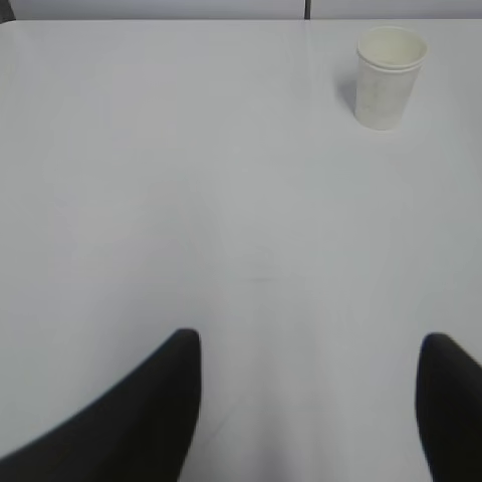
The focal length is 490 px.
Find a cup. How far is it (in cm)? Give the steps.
Position in the image: (391, 52)
Endpoints: (359, 67), (412, 88)
Apparent size = √((412 - 359)² + (88 - 67)²) = 57 px
Physical size ≈ 5.6 cm
Distance from the camera = focal length × physical size / apparent size = 490 × 5.6 / 57 = 48.1 cm
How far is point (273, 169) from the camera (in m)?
0.488
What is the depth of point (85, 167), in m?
0.479
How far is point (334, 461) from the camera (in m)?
0.317
